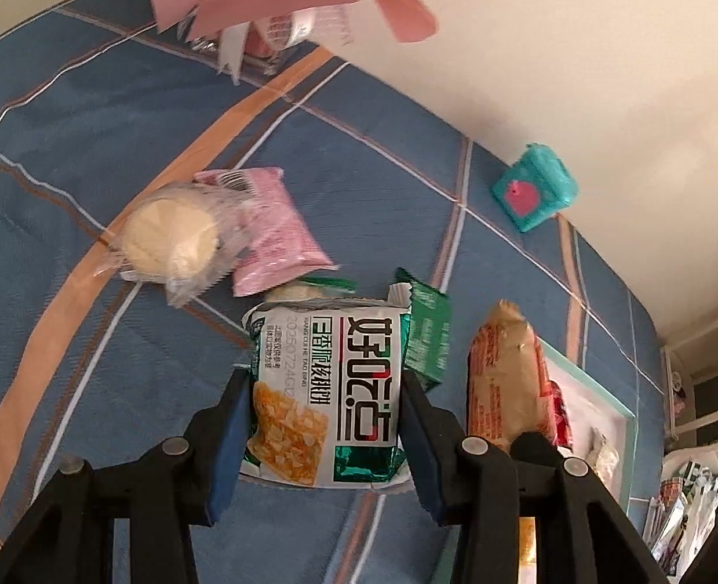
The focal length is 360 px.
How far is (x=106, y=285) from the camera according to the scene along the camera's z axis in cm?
18.0

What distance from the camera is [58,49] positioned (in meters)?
0.219

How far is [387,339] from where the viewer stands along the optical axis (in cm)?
11.5

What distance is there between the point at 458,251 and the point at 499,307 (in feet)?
0.598

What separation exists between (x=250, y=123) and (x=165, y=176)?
97 millimetres

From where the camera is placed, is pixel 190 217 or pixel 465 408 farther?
pixel 465 408

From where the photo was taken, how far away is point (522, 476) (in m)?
0.073

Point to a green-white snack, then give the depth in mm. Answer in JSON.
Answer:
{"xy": [328, 394], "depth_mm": 110}

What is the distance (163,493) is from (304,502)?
0.508 feet

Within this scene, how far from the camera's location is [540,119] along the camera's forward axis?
406 millimetres

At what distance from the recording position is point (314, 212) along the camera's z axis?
274 millimetres

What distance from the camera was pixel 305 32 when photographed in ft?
0.772

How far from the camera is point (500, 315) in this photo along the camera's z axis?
0.517 feet

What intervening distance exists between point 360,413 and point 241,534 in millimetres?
131

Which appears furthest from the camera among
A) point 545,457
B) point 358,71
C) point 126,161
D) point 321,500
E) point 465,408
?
point 358,71

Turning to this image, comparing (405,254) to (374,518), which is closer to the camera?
(374,518)

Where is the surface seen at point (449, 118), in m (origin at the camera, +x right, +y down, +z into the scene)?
(0.132, -0.241, 0.447)

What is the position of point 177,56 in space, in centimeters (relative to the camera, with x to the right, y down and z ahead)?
(-18.9, -25.7, 28.6)
